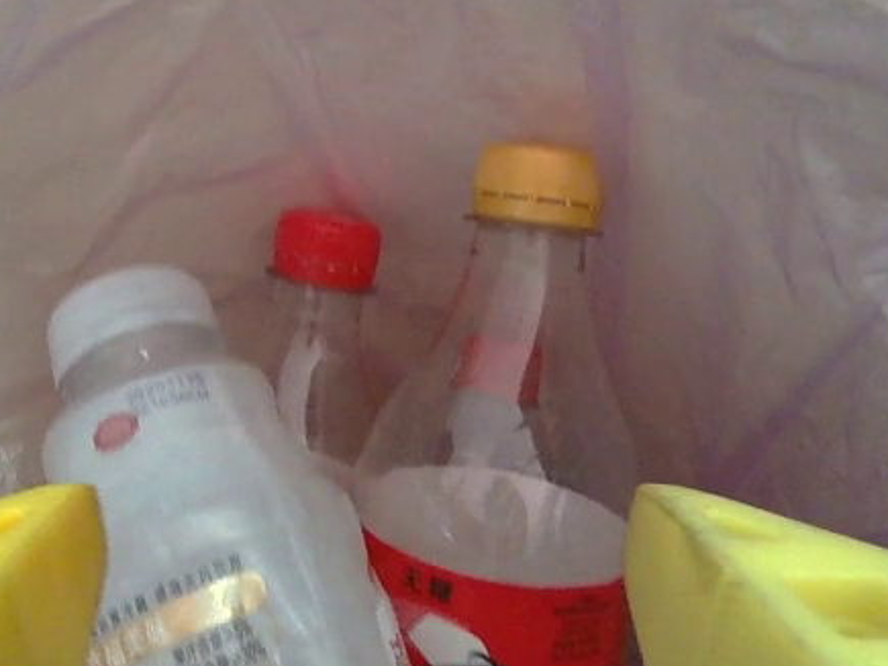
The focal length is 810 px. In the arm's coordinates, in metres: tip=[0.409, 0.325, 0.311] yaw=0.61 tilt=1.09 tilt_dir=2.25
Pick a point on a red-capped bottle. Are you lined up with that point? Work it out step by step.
Red-capped bottle: pixel (325, 250)
Where the gripper would land if it went straight down: (420, 646)
Offset right in the picture ≈ -0.021 m
Offset up in the picture ≈ 0.095 m
Picture right, in the arm's axes = (cos(yaw), sin(yaw)) = (cos(0.61), sin(0.61)) = (0.820, 0.573)
Picture up, in the arm's axes = (-sin(yaw), cos(yaw)) = (-0.573, 0.820)
Move = offset right · picture right + offset up · picture up = -0.021 · (0.820, 0.573) + 0.095 · (-0.573, 0.820) = (-0.072, 0.066) m
Target = tip + move = (0.409, 0.325) + (-0.072, 0.066) = (0.337, 0.391) m
Length of the move = √((-0.072)² + 0.066²) = 0.098 m
Lined up (within 0.02 m)? 0.098 ≥ 0.02, so no
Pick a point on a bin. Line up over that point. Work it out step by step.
Bin: pixel (239, 25)
Where the gripper would land if it went straight down: (420, 646)
Offset right in the picture ≈ -0.030 m
Offset up in the picture ≈ 0.115 m
Picture right, in the arm's axes = (cos(yaw), sin(yaw)) = (cos(0.61), sin(0.61)) = (0.820, 0.573)
Picture up, in the arm's axes = (-sin(yaw), cos(yaw)) = (-0.573, 0.820)
Move = offset right · picture right + offset up · picture up = -0.030 · (0.820, 0.573) + 0.115 · (-0.573, 0.820) = (-0.090, 0.077) m
Target = tip + move = (0.409, 0.325) + (-0.090, 0.077) = (0.319, 0.402) m
Length of the move = √((-0.090)² + 0.077²) = 0.118 m
Lined up before moving (within 0.02 m)? 0.118 ≥ 0.02, so no
